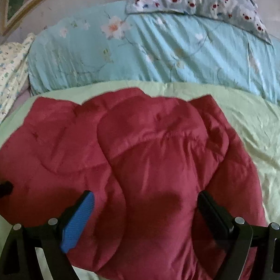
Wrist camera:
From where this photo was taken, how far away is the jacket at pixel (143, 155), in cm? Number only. 15.6
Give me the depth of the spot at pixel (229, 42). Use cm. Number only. 34.9
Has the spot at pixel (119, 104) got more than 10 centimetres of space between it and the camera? Yes
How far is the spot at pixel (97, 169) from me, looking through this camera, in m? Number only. 0.149
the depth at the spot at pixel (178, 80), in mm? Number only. 469
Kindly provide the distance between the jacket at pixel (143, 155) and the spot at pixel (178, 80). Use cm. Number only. 41.3
